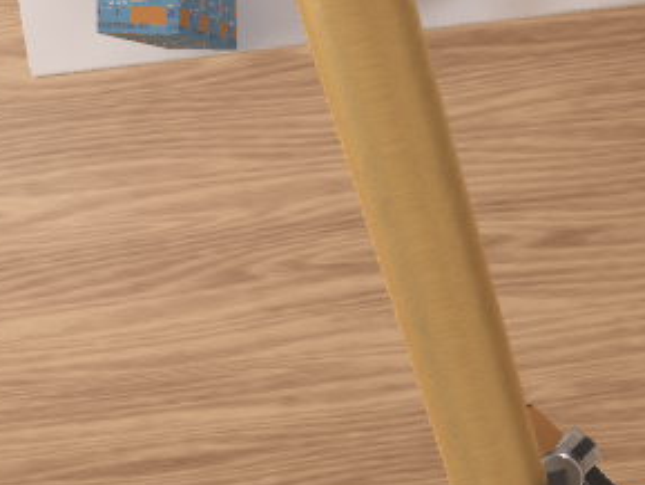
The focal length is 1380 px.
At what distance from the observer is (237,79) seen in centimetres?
233.2

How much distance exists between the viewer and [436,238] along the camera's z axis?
72.5 cm

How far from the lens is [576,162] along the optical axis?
2242 millimetres

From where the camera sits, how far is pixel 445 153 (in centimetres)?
71.7

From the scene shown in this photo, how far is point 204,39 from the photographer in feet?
4.249

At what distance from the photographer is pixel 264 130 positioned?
2.330m

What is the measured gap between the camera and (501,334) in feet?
2.516

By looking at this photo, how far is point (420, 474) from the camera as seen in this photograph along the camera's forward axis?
7.633 ft
